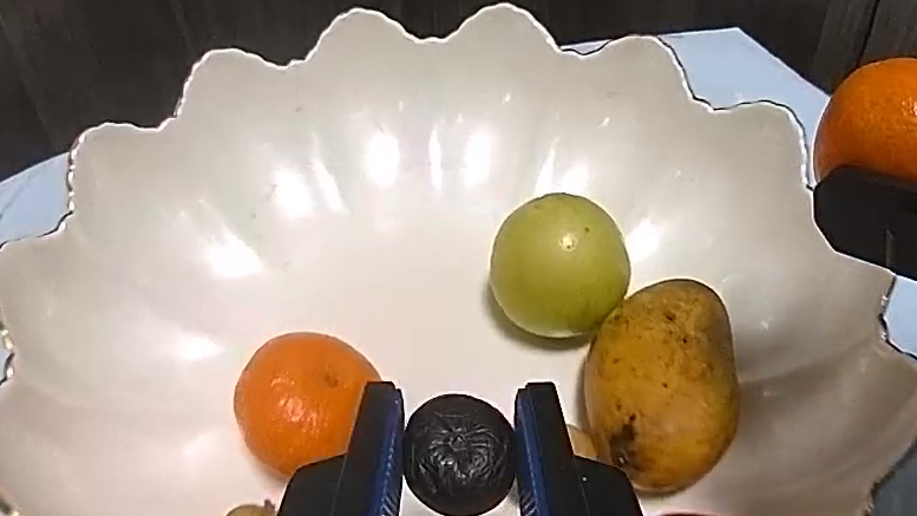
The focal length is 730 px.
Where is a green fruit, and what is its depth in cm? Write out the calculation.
Position in the image: (561, 261)
Endpoints: (559, 193), (559, 337)
Size in the image = 337 - 193 = 144 px
Real size ~ 4.7 cm
Distance = focal length * real size / size in the image = 730 * 4.7 / 144 = 23.8 cm
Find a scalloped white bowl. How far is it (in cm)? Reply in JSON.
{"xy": [338, 191], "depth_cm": 29.2}
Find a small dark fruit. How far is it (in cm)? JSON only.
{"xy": [463, 452], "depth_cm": 11.1}
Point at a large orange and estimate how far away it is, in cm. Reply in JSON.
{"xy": [902, 117], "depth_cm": 12.4}
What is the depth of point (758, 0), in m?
0.42
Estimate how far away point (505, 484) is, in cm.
11.2
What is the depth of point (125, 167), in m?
0.24
